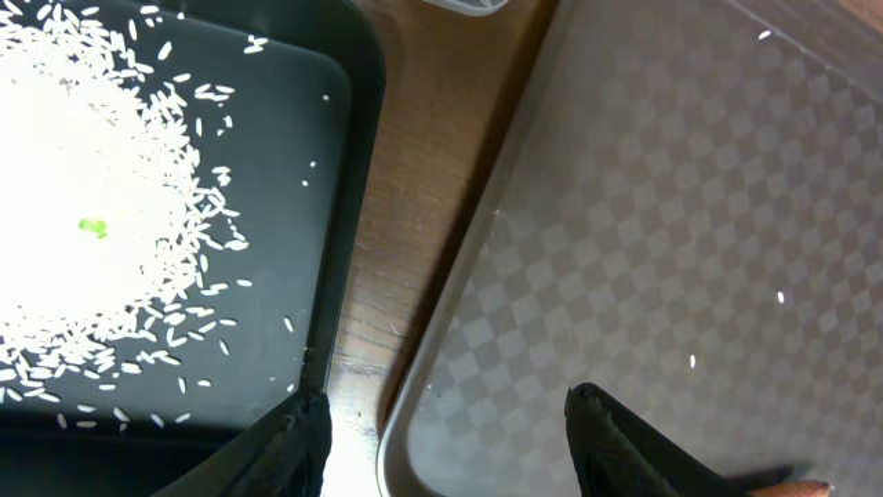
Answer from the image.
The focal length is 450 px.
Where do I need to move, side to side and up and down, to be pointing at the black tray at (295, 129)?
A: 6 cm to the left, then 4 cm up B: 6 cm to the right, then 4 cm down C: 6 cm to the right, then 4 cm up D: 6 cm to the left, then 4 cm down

A

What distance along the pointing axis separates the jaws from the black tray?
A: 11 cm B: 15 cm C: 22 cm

A

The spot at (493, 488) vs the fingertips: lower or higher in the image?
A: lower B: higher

A

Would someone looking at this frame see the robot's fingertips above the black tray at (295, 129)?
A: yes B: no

B

